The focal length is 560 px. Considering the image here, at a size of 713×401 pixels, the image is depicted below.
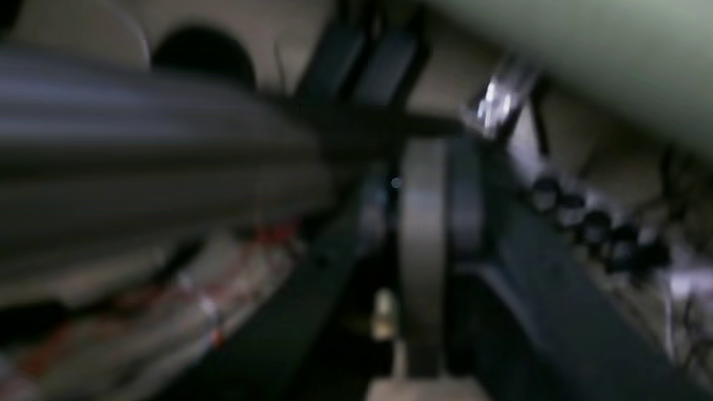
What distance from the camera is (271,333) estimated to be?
0.231 feet

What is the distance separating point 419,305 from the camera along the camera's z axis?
0.309 ft

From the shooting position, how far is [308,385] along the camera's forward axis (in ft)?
0.220

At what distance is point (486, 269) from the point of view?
0.084 m

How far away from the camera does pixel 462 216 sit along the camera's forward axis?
9.1 cm

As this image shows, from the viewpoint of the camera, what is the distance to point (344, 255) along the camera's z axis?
0.088m
